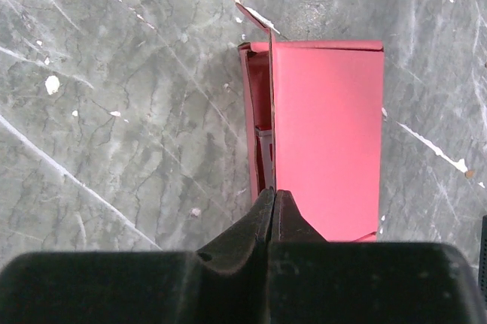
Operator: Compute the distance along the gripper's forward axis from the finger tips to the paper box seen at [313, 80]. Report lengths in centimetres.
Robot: Approx. 5.2cm.
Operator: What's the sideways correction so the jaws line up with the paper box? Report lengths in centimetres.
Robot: Right: 1.7cm.
